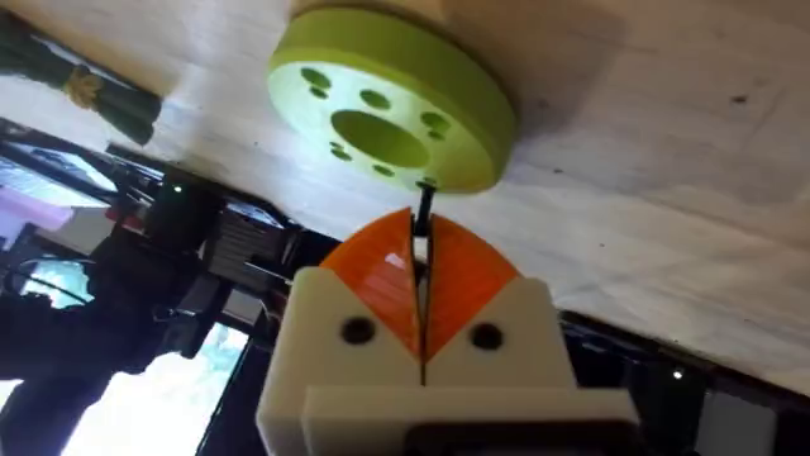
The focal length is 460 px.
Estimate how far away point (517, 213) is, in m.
0.235
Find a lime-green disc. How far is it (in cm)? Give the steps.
Position in the image: (400, 108)
Opposite edges: (273, 57), (513, 141)
Span in pixels = √((513 - 273)² + (141 - 57)²) = 254 px
True span ≈ 9.3 cm
Distance = focal length · true span / span in pixels = 460 · 9.3 / 254 = 16.8 cm
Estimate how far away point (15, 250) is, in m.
2.115
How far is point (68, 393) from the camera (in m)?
0.394
